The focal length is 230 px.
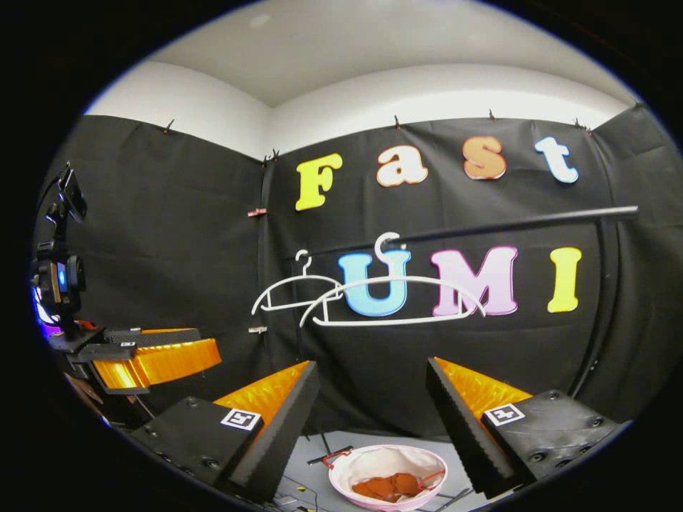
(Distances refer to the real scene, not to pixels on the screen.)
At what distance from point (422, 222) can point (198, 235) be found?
3.216 feet

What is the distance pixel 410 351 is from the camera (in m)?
0.83

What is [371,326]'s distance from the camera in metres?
0.91

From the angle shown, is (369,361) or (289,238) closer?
(369,361)

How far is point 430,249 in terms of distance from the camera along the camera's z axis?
0.83m

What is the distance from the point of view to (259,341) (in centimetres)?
104.9

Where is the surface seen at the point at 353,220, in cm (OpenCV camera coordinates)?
(5.3, -17.6, 99.0)

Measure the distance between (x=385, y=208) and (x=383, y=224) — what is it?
0.259ft

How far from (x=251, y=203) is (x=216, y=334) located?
31.34 inches

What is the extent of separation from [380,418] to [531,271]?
1051mm

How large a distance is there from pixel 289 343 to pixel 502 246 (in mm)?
1094

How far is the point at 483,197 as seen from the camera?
0.76 m

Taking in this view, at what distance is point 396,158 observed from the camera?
36.86 inches

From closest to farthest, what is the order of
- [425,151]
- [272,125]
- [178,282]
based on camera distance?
[178,282] < [425,151] < [272,125]

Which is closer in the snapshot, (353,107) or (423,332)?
(423,332)

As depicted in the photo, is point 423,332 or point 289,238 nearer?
point 423,332

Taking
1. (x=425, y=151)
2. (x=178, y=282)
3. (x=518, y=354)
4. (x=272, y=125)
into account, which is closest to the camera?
(x=518, y=354)

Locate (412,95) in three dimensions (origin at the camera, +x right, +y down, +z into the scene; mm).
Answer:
(518, -1501, 1342)

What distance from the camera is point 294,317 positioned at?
105.8 cm

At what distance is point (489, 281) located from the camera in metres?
0.71

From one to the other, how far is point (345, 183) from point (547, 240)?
37.12 inches

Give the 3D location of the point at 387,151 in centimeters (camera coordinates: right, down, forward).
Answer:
(20.4, -56.9, 96.0)

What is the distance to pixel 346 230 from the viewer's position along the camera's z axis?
3.281 feet
